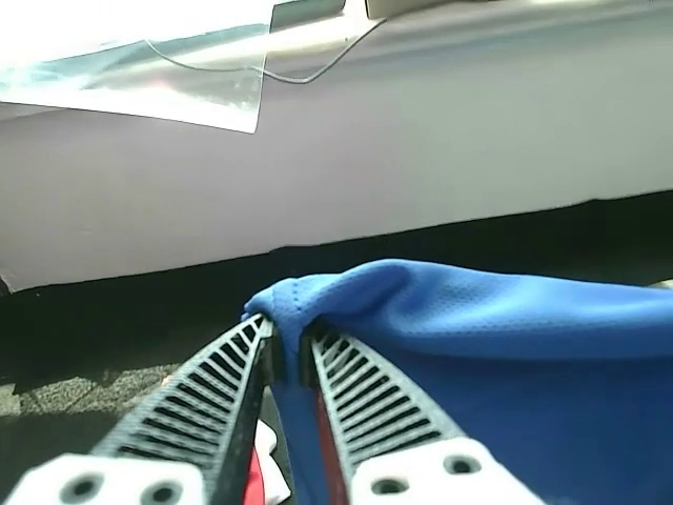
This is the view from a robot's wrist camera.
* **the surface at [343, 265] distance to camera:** 636 mm
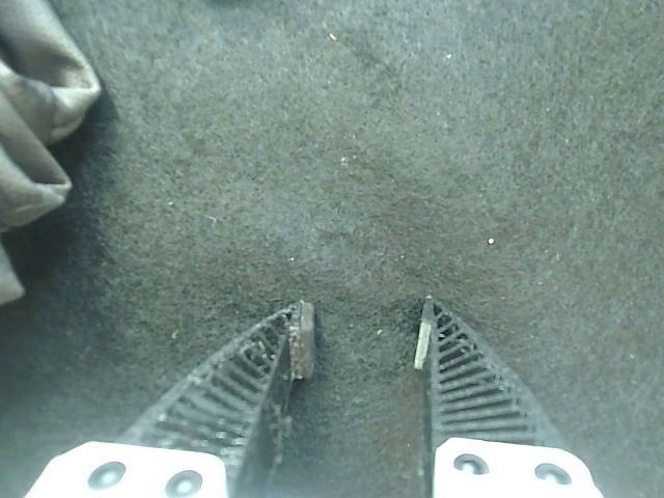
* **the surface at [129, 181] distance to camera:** 137 mm
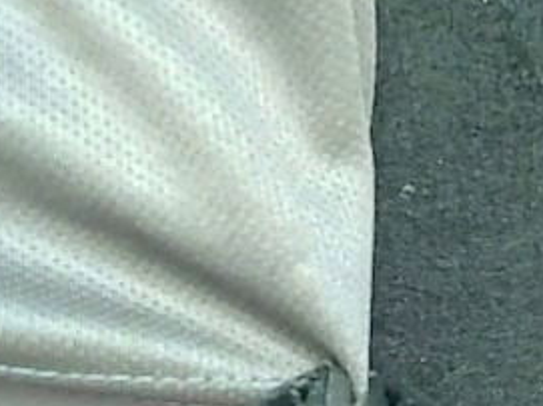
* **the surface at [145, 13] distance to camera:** 133 mm
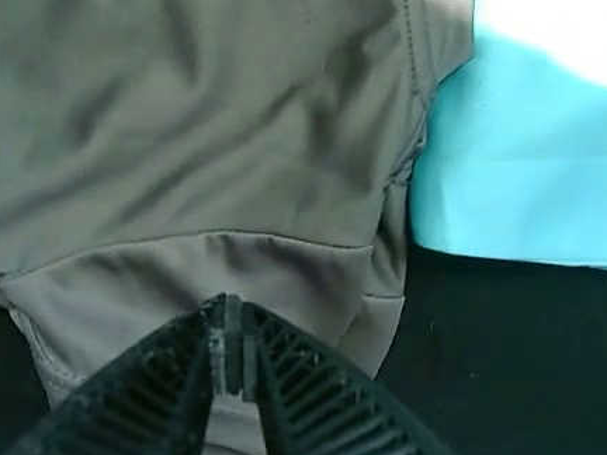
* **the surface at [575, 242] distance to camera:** 243 mm
